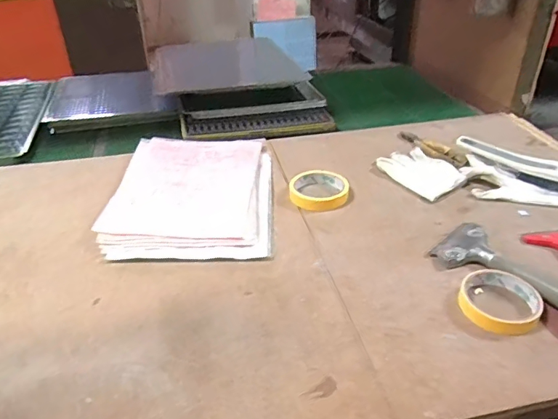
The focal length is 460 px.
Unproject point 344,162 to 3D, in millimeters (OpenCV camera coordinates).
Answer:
(121, -86, 847)

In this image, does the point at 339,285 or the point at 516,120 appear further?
the point at 516,120

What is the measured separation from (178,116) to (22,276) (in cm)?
56.1

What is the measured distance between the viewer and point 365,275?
597 millimetres

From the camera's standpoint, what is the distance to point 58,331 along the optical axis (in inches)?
20.64

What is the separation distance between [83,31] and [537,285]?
7.076ft

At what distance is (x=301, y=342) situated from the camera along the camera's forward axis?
507 mm

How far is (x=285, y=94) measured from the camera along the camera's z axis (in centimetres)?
117.3

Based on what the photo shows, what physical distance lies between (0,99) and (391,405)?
4.209ft

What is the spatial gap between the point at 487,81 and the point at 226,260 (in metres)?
0.850

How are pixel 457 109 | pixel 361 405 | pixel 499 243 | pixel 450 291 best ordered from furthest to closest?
pixel 457 109 → pixel 499 243 → pixel 450 291 → pixel 361 405

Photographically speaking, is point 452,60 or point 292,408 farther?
point 452,60

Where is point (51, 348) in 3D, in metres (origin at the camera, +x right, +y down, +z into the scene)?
(-0.249, 0.152, 0.504)

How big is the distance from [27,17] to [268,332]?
2.077 metres

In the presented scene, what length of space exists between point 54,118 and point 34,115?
0.066m

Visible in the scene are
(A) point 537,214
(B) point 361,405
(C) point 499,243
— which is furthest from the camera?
(A) point 537,214

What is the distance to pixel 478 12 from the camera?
3.443ft

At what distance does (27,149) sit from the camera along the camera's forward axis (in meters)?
0.980

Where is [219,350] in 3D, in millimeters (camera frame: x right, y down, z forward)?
(-64, 150, 492)

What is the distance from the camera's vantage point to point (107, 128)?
1.060 metres

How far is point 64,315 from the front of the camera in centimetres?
54.3

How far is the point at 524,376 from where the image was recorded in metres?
0.463

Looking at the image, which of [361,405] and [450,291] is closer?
[361,405]
